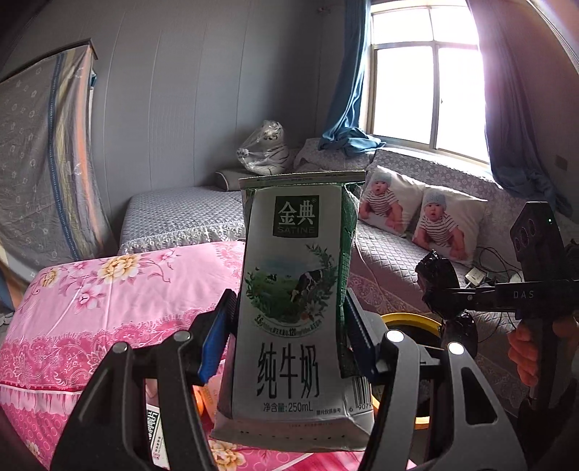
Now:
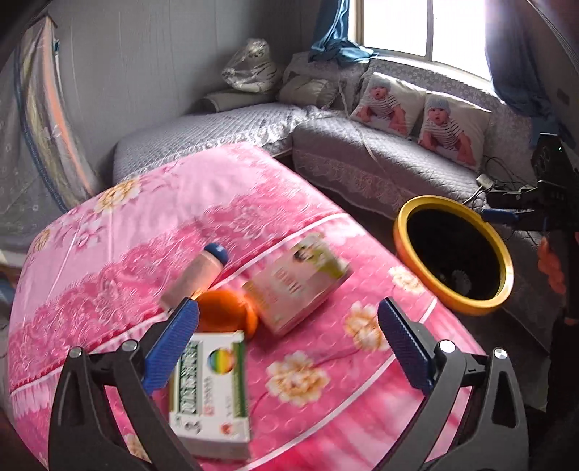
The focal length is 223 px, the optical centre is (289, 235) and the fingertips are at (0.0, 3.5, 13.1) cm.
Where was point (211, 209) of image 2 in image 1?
[190, 311]
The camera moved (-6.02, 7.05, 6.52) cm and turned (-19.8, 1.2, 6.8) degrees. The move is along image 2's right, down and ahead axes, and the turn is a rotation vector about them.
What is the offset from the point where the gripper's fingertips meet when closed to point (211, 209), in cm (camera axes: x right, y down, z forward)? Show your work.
Match in image 1: (190, 311)
Lens distortion: too large to triangulate
Estimated depth ≈ 33.0 cm
Right of the camera ≈ -12.2 cm
Down from the camera ≈ -4.0 cm
From the fingertips = (right, down, depth) - fingertips = (-12.2, -4.0, 33.0) - (0.0, 3.5, 13.1) = (-12.2, -7.5, 19.9) cm
Would the fingertips close on that exact spot? no
